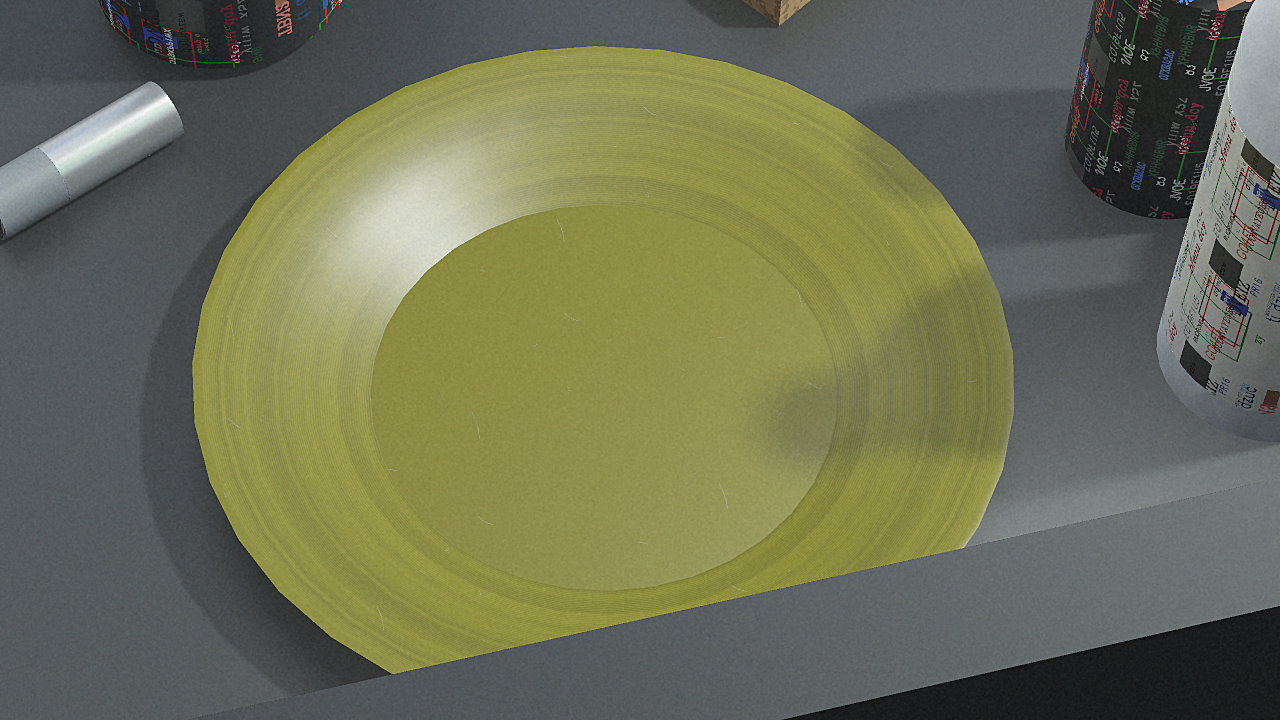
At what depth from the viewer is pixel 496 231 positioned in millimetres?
971

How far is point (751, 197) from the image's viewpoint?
0.976 m

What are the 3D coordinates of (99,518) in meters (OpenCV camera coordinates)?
(-0.165, 0.049, 0.910)

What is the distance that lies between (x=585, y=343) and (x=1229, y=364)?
0.660ft

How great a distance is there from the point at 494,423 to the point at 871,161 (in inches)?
6.07

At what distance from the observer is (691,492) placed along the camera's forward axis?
0.915m

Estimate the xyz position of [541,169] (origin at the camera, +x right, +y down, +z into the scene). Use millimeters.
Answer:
(-32, -63, 981)

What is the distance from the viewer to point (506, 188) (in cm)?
97.7

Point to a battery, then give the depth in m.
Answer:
(85, 156), 0.967 m

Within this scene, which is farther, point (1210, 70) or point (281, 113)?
point (281, 113)

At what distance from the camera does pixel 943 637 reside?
415mm

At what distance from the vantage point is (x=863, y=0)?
103.7 cm

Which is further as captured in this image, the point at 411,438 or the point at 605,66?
the point at 605,66

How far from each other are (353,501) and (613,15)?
22.0cm

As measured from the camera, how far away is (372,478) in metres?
0.913

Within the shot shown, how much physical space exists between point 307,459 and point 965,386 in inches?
8.06

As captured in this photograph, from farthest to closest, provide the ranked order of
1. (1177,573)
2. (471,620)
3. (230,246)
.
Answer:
(230,246), (471,620), (1177,573)

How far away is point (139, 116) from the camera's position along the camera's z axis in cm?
97.5
